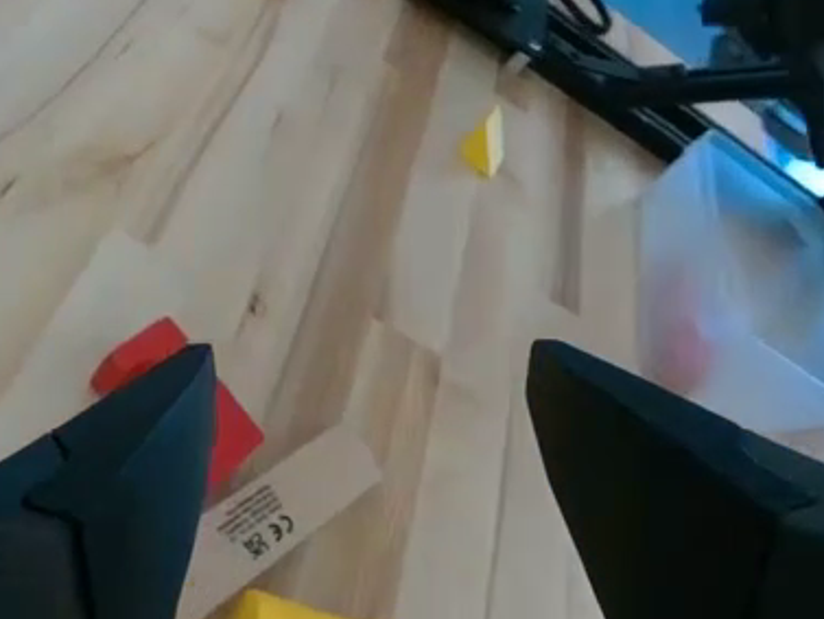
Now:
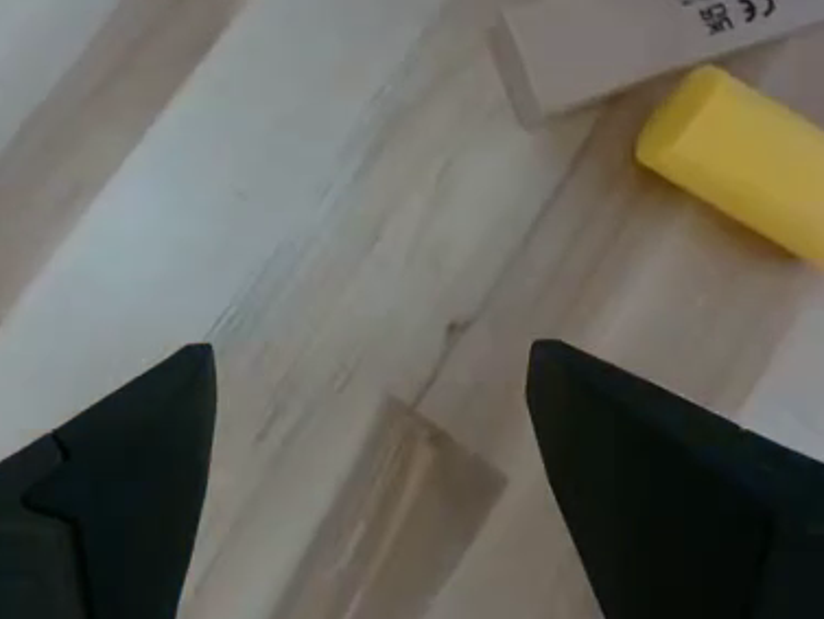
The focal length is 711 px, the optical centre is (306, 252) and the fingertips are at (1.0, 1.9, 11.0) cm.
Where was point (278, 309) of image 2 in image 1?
out of view
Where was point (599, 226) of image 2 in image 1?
out of view
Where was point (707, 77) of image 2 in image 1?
[252, 599]
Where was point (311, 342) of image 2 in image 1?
out of view
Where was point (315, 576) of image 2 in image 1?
out of view
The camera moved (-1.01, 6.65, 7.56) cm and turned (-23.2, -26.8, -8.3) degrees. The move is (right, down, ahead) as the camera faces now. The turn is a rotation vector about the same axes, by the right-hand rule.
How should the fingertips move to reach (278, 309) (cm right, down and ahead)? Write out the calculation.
In image 1: out of view, so can't triangulate
Estimated depth ≈ 18.6 cm
Right of the camera = (x − centre x) × depth ÷ focal length = (278 − 306) × 18.6 ÷ 711 = -0.7 cm
Down from the camera = (y − centre y) × depth ÷ focal length = (309 − 252) × 18.6 ÷ 711 = 1.5 cm
Offset = (right, down, depth) − fingertips = (-0.7, 1.5, 18.6) − (1.0, 1.9, 11.0) = (-1.7, -0.4, 7.6) cm
Would the fingertips close on that exact spot? no
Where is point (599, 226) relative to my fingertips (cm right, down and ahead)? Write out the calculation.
In image 1: out of view, so can't triangulate
Estimated depth ≈ 19.6 cm
Right of the camera = (x − centre x) × depth ÷ focal length = (599 − 306) × 19.6 ÷ 711 = 8.1 cm
Down from the camera = (y − centre y) × depth ÷ focal length = (226 − 252) × 19.6 ÷ 711 = -0.7 cm
Offset = (right, down, depth) − fingertips = (8.1, -0.7, 19.6) − (1.0, 1.9, 11.0) = (7.1, -2.6, 8.6) cm
Would the fingertips close on that exact spot? no
